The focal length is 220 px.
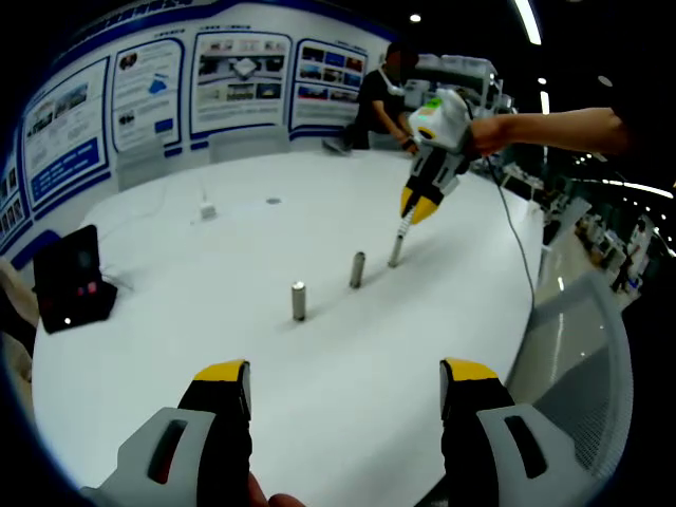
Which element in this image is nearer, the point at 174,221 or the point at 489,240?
the point at 174,221

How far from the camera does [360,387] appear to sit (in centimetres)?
20.2

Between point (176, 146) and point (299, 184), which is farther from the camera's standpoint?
point (176, 146)

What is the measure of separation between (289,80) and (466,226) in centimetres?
215.3

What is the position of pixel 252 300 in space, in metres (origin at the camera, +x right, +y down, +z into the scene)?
(-0.117, 0.055, 0.278)

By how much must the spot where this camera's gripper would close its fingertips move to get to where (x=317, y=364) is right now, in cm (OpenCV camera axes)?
(-2.9, 5.4, 10.3)

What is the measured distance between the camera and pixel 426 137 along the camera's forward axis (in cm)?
25.7

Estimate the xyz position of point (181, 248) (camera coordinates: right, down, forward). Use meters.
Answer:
(-0.299, -0.019, 0.340)

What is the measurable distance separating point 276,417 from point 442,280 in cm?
32.0

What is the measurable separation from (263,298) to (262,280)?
0.117 ft

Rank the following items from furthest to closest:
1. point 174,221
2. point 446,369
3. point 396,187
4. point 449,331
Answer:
1. point 396,187
2. point 174,221
3. point 449,331
4. point 446,369

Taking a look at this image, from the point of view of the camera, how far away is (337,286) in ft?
1.045

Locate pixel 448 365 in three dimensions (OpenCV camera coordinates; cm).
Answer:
(5.2, 5.2, 9.2)

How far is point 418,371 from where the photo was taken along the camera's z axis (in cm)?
22.0

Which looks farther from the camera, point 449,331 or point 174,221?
point 174,221

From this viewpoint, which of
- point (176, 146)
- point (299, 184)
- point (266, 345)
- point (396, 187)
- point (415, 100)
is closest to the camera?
point (266, 345)

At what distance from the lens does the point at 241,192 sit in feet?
1.849

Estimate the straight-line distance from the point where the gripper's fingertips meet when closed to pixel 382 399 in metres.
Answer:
0.119

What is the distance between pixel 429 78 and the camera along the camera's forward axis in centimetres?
198.7

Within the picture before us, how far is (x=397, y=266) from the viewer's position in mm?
372

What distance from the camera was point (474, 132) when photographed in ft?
0.788

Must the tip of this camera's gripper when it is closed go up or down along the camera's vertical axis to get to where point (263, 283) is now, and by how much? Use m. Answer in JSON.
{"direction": "up", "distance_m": 0.023}

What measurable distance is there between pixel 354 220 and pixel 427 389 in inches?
14.67

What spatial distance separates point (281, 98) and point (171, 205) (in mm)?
1888

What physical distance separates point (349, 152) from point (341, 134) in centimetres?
168.4

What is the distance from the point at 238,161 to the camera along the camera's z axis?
89.0cm

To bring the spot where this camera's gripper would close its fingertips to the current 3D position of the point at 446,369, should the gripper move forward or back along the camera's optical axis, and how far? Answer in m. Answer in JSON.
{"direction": "back", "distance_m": 0.025}
